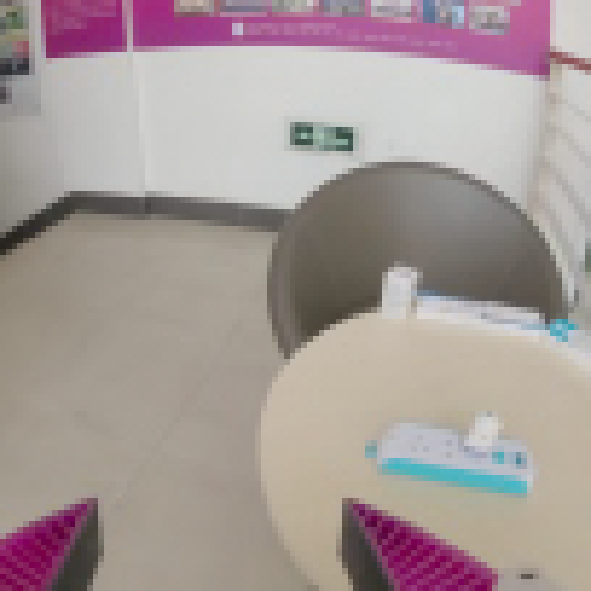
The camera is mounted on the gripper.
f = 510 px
Q: does the camera sit more than 2.6 ft from the grey rounded chair at (408, 234)
A: Yep.
Q: Which is closer: the round white table at (391, 367), the point at (588, 107)?
A: The round white table at (391, 367).
Q: Distance from camera to the point at (547, 182) minus distance to the point at (373, 362): what is it?
A: 4.9 ft.
Q: Verify: the point at (454, 14) has smaller depth from the camera than the point at (269, 124).
A: Yep.
Q: Is the point at (315, 298) more remote from the camera than the point at (217, 338)?
A: Nope.
